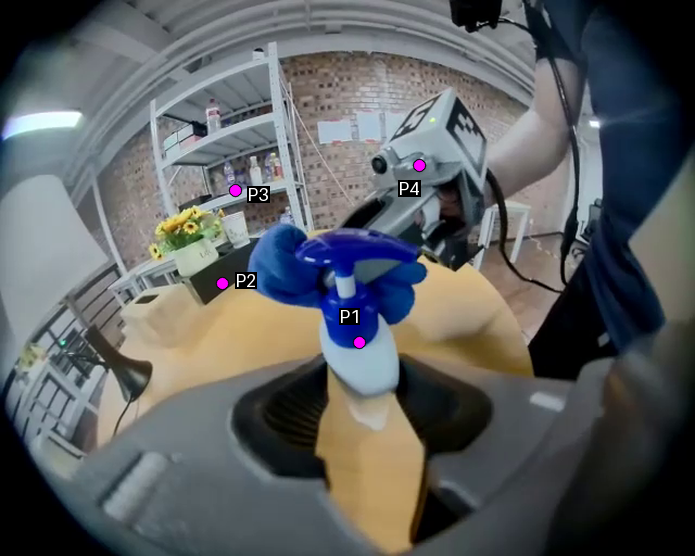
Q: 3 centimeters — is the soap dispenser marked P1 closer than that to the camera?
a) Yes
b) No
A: b
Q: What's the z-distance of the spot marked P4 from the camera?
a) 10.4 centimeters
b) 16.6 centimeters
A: a
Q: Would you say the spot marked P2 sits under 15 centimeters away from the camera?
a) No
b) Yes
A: a
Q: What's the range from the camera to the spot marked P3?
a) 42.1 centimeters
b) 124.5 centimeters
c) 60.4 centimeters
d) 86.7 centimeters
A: d
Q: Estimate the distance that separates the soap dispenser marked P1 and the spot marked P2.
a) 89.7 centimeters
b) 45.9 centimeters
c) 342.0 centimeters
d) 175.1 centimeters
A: b
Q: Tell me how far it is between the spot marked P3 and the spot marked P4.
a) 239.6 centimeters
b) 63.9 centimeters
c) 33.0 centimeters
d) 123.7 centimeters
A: d
